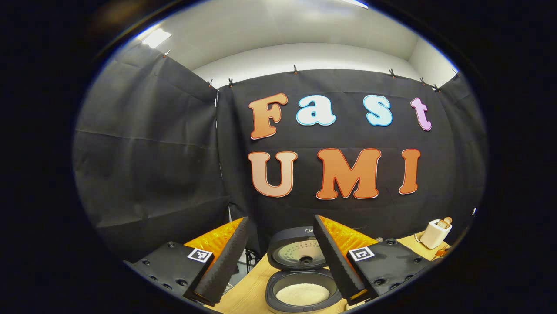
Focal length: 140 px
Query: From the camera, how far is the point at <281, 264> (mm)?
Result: 323mm
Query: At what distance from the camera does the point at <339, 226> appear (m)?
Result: 0.116m
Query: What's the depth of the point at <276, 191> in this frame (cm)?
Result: 81.7cm
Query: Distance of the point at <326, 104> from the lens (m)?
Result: 0.734m
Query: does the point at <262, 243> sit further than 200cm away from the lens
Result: No
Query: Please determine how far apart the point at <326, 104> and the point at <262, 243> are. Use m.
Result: 1.244m
